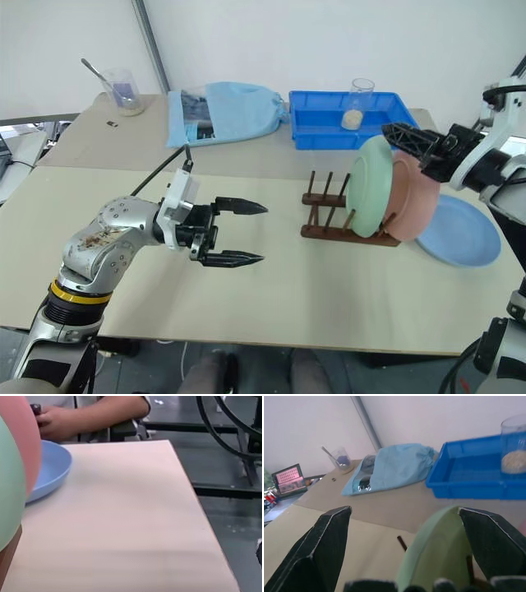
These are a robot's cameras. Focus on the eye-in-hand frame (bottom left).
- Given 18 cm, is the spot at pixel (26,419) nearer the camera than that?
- No
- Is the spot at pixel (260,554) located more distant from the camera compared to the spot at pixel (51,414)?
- No
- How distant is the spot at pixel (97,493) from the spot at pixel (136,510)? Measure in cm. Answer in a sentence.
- The real-world distance between the spot at pixel (136,510) and the spot at pixel (97,493) is approximately 6 cm.
